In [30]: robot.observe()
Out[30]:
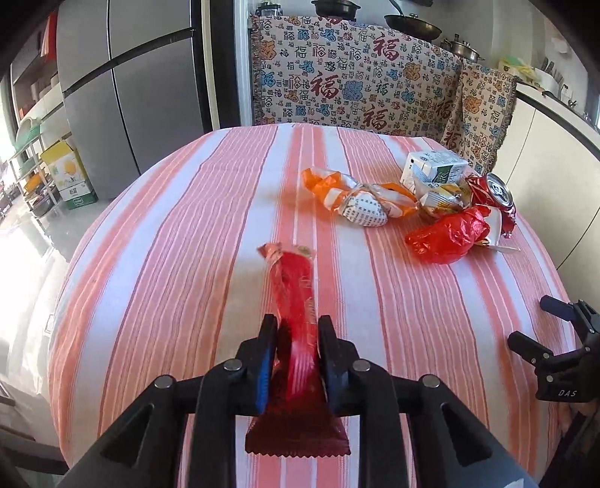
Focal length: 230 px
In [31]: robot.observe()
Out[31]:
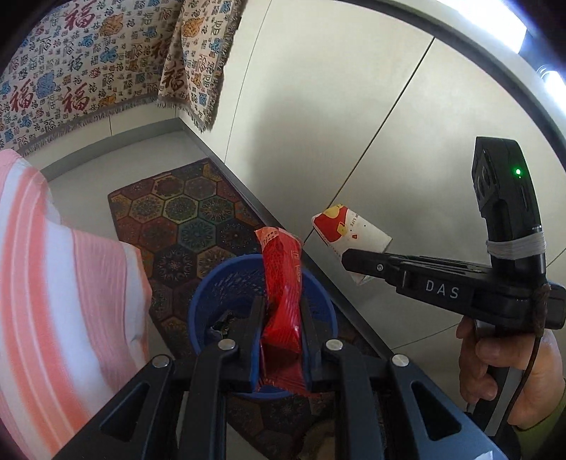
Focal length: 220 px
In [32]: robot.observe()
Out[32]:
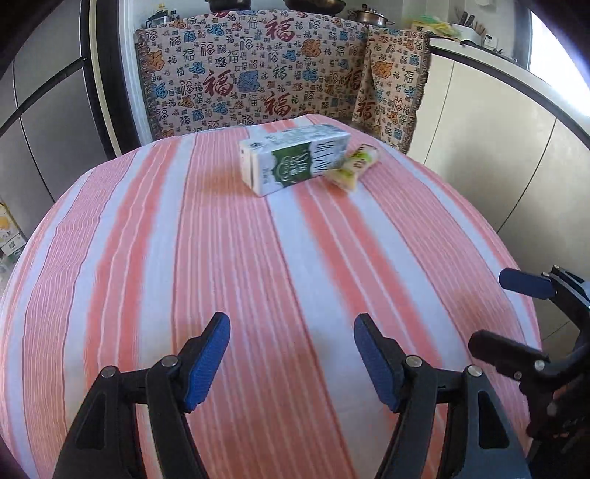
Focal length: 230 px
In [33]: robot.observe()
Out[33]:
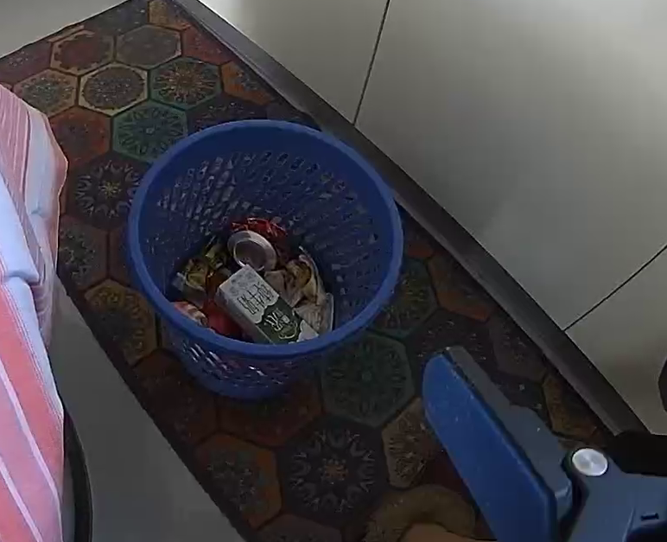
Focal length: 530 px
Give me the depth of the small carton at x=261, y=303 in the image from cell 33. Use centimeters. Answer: About 60.3 centimetres.
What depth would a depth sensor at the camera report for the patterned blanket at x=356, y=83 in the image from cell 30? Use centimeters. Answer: I'd say 72.1 centimetres.
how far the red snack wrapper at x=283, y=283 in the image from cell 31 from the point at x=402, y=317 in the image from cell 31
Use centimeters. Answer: 48.4 centimetres or so.
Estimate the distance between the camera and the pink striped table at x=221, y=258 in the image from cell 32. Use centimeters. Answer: Roughly 16.3 centimetres from the viewpoint.
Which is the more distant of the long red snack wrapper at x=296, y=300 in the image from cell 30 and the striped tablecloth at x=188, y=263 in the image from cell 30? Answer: The farther one is the striped tablecloth.
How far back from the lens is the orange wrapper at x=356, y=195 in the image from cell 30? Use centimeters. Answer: I'd estimate 19.4 centimetres.
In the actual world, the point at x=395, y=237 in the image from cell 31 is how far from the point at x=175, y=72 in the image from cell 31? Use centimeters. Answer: 92.4 centimetres or so.
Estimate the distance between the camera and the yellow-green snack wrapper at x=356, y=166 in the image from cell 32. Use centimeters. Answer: Its depth is about 22.6 centimetres.
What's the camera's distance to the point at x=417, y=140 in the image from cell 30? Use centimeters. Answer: 37.7 centimetres.
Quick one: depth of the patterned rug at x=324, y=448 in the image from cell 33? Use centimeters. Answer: Estimated at 64.7 centimetres.
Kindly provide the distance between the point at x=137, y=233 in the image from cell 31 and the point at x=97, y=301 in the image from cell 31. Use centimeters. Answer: I get 55.7 centimetres.
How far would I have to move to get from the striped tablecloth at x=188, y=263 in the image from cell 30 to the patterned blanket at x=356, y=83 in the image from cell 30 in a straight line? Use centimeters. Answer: I'd say 96.9 centimetres.
